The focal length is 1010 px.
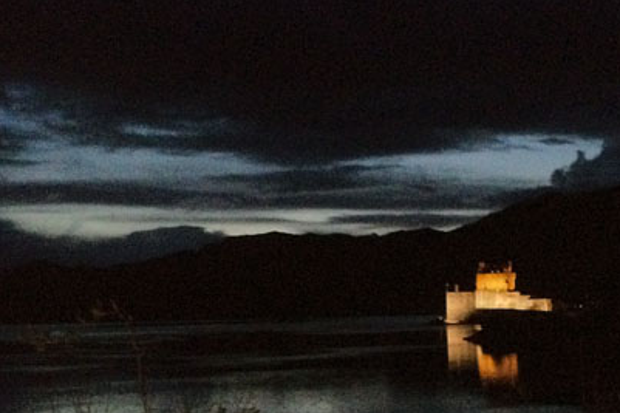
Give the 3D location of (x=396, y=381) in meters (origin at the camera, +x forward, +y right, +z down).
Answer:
(45.96, 3.94, 8.01)

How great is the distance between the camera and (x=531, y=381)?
42.9 metres

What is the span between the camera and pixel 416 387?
42.6 metres

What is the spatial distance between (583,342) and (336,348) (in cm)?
2121

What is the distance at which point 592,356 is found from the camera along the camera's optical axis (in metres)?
53.9

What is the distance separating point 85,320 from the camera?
23.4 ft

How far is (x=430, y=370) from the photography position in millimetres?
52300

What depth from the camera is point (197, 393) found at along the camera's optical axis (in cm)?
4099

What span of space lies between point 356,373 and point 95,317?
1786 inches

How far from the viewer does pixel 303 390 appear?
140 feet

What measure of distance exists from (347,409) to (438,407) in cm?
319

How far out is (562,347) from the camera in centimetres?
6503

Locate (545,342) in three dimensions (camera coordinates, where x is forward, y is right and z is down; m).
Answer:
(68.71, 16.28, 9.42)

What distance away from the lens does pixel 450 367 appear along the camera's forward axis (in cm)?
5427

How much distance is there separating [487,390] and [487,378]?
22.4 ft

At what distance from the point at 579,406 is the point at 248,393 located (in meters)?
15.8

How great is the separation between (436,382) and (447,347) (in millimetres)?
31110

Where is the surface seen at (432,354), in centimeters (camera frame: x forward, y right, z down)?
(6577, 799, 975)
